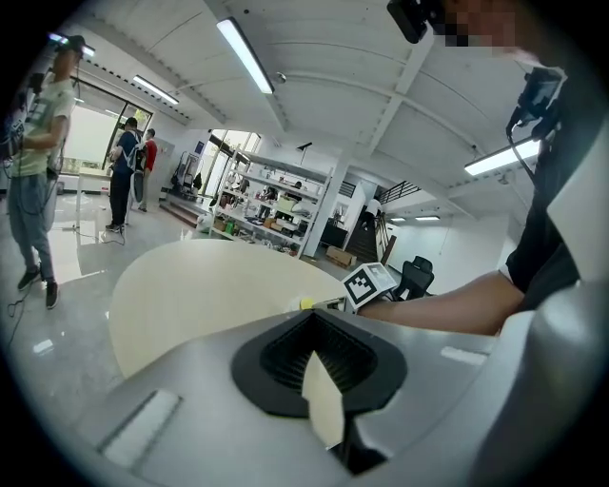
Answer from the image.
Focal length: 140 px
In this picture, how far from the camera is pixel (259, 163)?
Close to 291.0 cm.
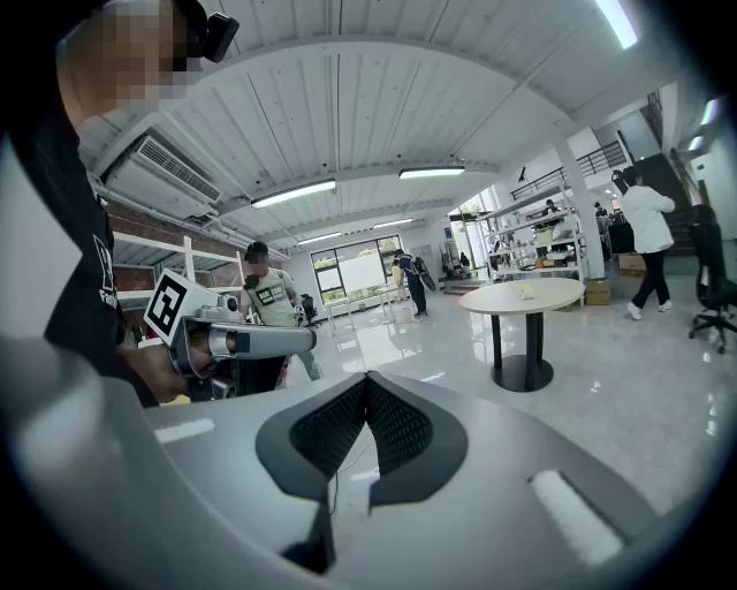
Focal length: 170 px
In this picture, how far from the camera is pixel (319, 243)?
Close to 527.1 cm.
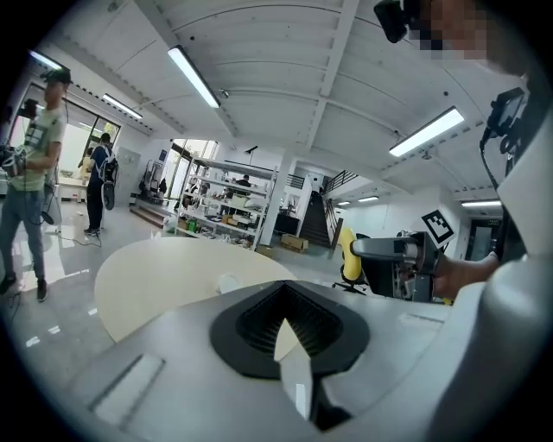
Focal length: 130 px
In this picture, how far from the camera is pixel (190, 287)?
Close to 42.2 cm.
